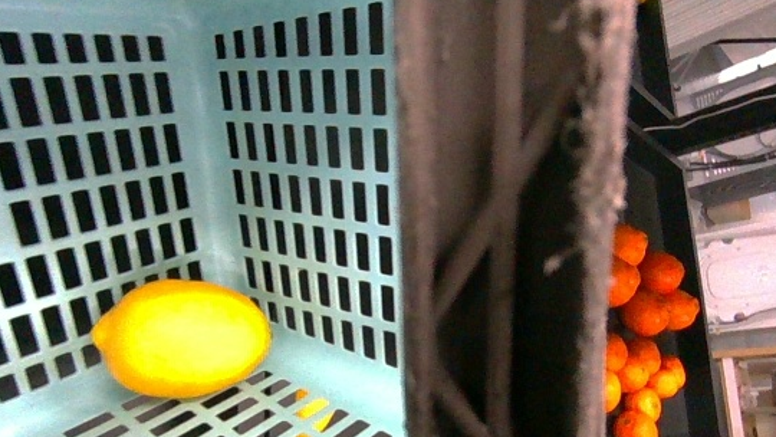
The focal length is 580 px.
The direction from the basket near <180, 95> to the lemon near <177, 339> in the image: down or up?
Down
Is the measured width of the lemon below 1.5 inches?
No
